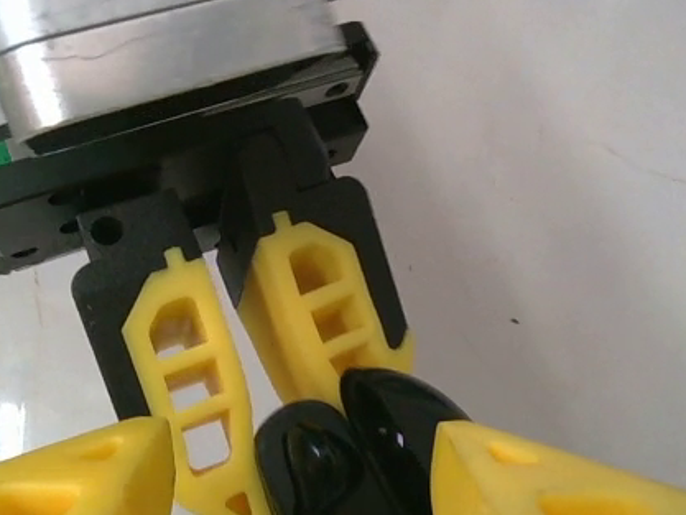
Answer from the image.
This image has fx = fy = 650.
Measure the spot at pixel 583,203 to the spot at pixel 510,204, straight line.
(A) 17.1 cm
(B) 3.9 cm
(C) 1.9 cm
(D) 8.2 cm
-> (B)
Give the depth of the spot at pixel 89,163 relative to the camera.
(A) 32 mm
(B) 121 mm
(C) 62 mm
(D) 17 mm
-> (B)
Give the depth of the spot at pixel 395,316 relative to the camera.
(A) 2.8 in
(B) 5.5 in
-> (B)
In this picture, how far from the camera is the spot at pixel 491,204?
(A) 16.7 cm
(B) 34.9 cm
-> (B)
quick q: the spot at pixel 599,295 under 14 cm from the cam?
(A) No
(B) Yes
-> (A)
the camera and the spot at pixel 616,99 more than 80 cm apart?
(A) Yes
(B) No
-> (B)
